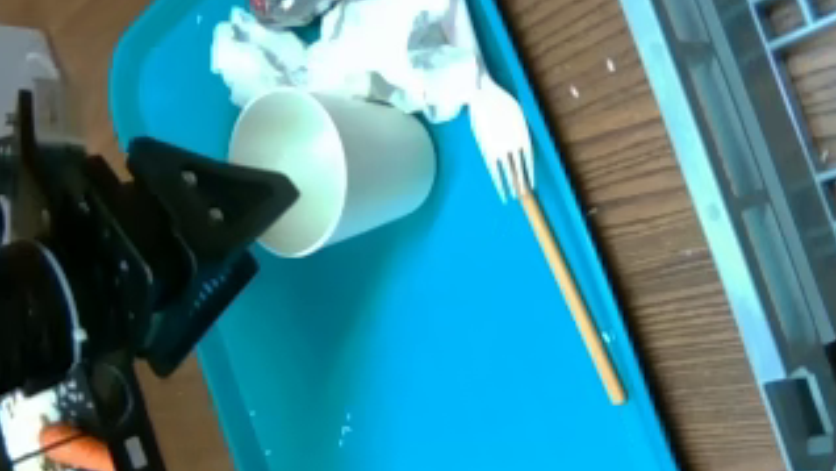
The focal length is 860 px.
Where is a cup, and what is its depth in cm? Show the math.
Position in the image: (350, 148)
Edges: (309, 93), (362, 233)
Size in pixels = sqrt((362 - 309)^2 + (233 - 93)^2) = 150 px
True size: about 6.7 cm
Distance = focal length * true size / size in pixels = 860 * 6.7 / 150 = 38.4 cm
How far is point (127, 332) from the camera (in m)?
0.352
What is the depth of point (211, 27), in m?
0.527
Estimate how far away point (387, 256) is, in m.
0.470
